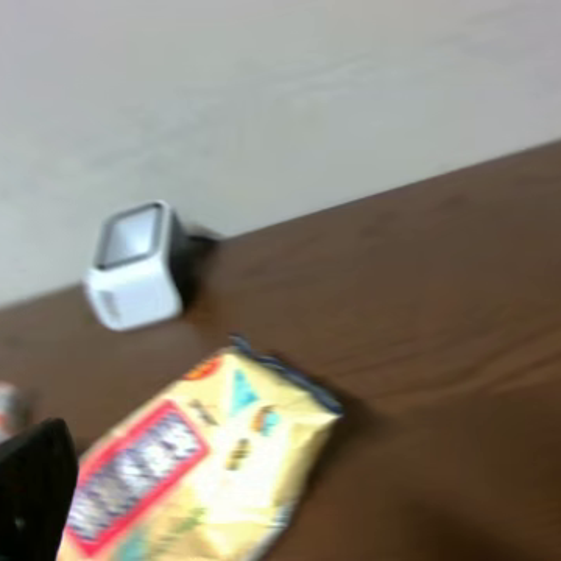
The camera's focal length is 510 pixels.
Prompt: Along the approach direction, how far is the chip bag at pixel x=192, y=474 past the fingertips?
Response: 13.7 cm from the fingertips.

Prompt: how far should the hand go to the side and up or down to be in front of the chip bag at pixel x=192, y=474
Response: You'd go 7.2 cm left and 14.4 cm down.

